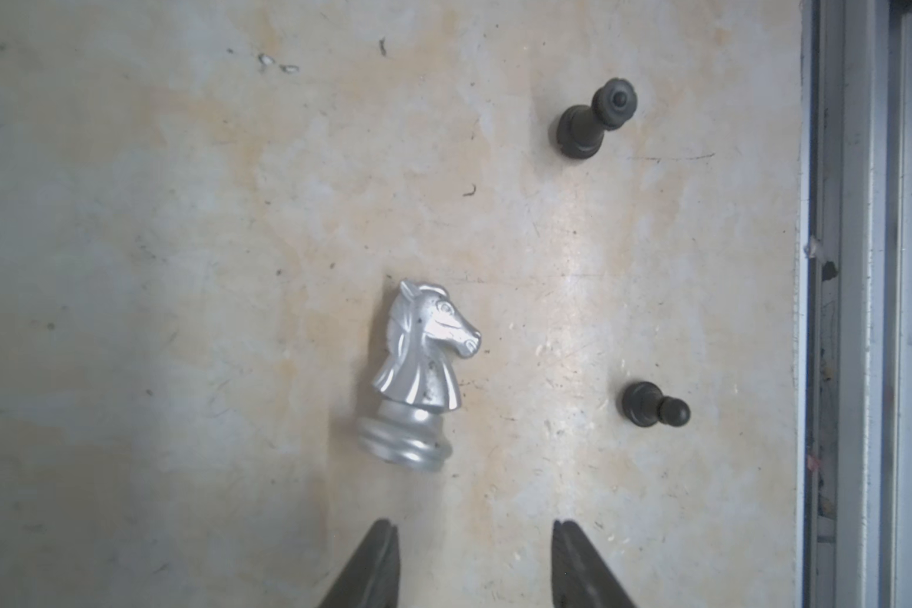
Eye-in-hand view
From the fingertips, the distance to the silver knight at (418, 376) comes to 0.04 meters.
